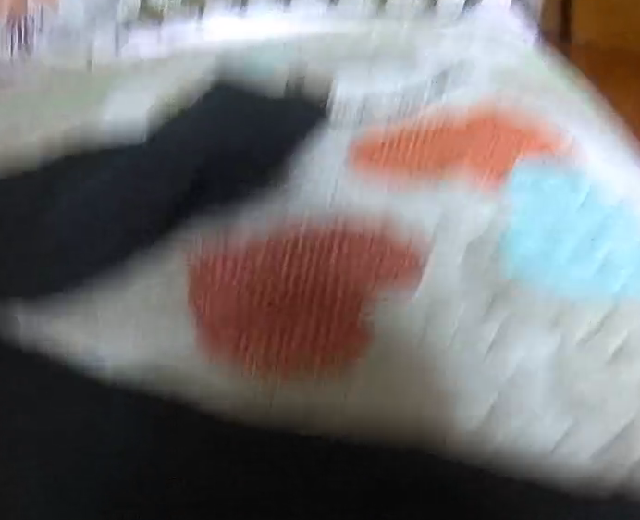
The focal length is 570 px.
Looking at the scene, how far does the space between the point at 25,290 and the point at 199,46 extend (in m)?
0.380

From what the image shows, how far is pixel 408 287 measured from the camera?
20.7cm

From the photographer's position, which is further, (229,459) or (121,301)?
(121,301)

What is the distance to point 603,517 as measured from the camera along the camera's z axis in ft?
0.429

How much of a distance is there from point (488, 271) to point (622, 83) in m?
2.241

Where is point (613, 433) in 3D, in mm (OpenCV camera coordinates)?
(92, 47, 154)

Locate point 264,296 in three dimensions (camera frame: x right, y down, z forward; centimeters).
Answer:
(-2.0, 1.3, 21.1)

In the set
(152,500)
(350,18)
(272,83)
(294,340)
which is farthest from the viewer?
(350,18)

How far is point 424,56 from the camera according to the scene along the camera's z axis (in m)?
0.422

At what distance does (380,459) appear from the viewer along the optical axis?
0.151 m

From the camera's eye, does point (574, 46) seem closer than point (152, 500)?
No

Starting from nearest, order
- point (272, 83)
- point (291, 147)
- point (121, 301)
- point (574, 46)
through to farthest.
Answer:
1. point (121, 301)
2. point (291, 147)
3. point (272, 83)
4. point (574, 46)

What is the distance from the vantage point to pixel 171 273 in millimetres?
231

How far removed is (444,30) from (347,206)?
0.329 meters

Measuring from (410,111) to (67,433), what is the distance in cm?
25.6

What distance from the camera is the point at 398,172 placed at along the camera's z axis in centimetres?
26.4

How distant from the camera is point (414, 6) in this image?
55.7 centimetres

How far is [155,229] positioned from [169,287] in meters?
0.044

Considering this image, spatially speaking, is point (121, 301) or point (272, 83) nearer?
point (121, 301)

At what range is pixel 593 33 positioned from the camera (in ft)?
7.639

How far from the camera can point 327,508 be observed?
0.138 meters

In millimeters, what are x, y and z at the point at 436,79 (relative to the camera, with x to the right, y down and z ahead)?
(81, -128, 376)

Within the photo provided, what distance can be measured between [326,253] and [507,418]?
9.7 centimetres
